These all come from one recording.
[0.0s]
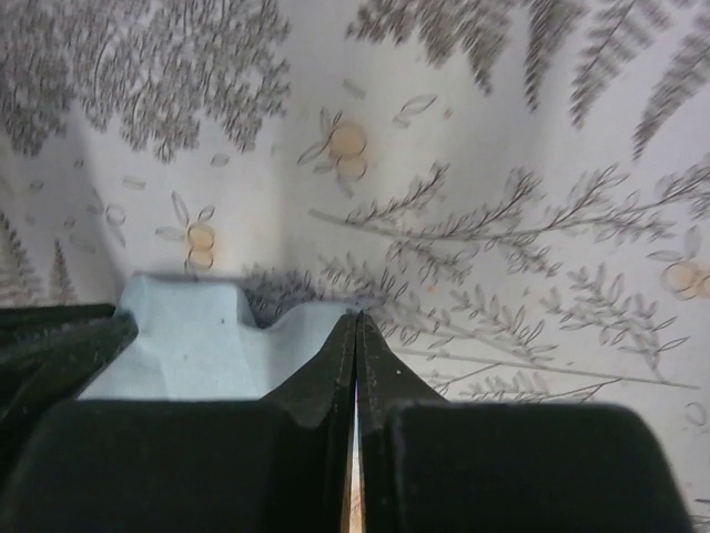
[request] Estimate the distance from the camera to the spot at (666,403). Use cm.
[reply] About 14.6 cm
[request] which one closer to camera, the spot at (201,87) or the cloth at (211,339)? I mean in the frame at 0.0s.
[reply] The spot at (201,87)
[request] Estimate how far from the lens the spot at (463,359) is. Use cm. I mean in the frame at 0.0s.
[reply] About 15.2 cm
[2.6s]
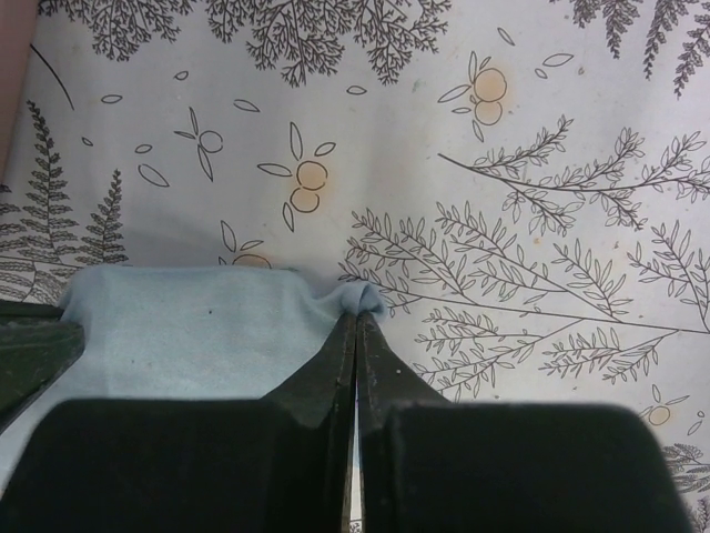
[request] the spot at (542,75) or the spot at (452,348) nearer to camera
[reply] The spot at (542,75)
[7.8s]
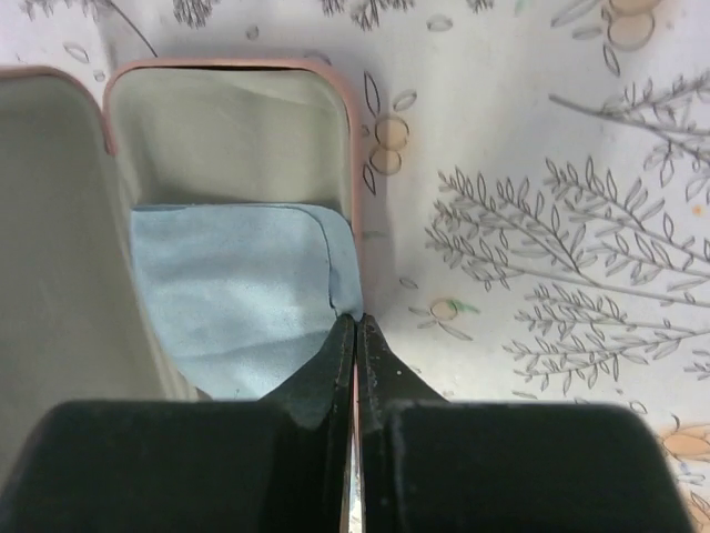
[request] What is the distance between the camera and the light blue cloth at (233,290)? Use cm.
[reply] About 14.3 cm
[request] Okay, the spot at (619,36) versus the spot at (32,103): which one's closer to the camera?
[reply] The spot at (619,36)
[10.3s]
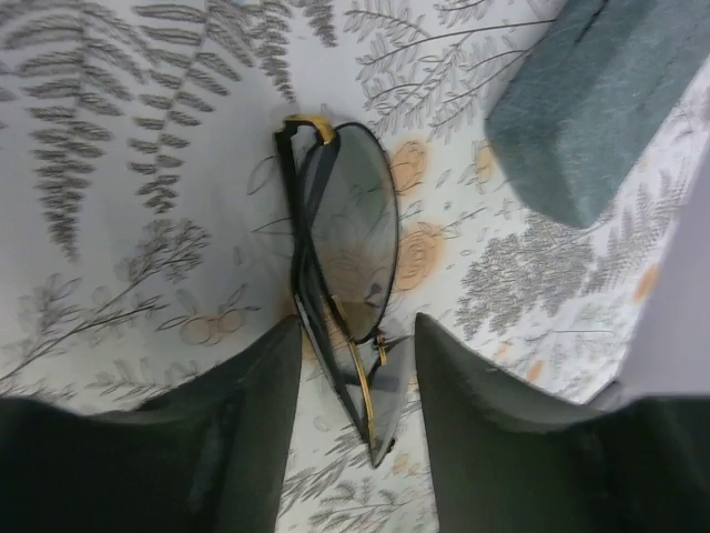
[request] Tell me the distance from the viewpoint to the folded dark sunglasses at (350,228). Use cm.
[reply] About 15.0 cm
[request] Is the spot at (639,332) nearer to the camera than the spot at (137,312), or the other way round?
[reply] The spot at (137,312)
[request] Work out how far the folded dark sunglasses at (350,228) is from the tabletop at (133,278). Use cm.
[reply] About 6.9 cm
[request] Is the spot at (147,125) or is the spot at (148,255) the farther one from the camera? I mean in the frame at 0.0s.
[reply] The spot at (148,255)
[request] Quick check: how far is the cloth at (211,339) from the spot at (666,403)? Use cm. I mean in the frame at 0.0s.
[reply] About 16.3 cm
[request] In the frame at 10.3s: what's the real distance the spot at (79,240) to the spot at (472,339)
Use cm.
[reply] About 19.0 cm
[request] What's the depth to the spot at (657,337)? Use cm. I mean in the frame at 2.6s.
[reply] About 16.5 cm
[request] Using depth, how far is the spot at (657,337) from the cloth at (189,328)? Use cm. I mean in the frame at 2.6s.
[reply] About 17.2 cm
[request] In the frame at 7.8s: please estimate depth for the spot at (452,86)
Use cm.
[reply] About 10.9 cm
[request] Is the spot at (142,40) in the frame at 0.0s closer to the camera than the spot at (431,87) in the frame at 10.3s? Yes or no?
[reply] Yes
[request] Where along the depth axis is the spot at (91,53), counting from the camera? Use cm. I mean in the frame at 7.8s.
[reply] About 13.5 cm
